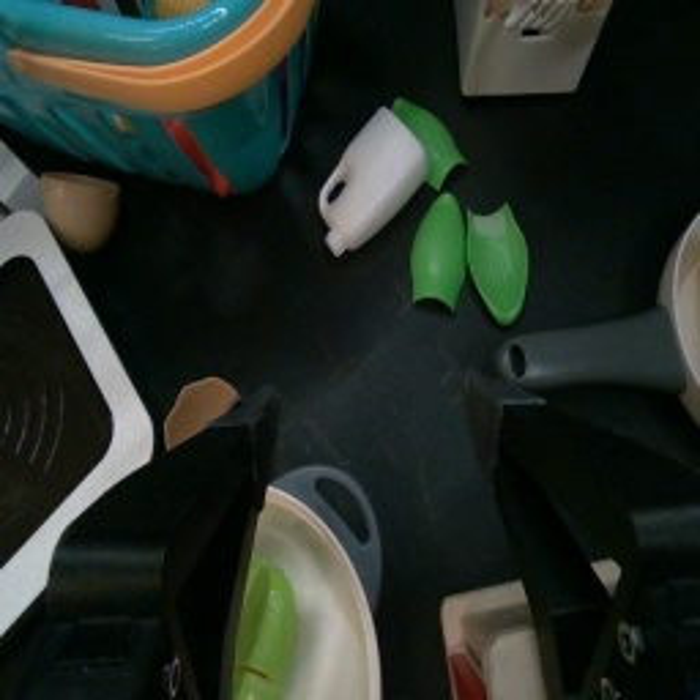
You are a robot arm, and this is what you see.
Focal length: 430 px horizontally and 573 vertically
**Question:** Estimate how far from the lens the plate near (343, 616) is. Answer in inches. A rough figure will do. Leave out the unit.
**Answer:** 8

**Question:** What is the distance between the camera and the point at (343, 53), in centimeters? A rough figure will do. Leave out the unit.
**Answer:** 30

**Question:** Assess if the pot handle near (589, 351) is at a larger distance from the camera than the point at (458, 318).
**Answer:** no

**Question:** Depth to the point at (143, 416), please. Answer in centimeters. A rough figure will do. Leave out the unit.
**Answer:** 21

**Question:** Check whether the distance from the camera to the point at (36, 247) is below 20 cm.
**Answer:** no

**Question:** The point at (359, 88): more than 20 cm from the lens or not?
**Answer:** yes

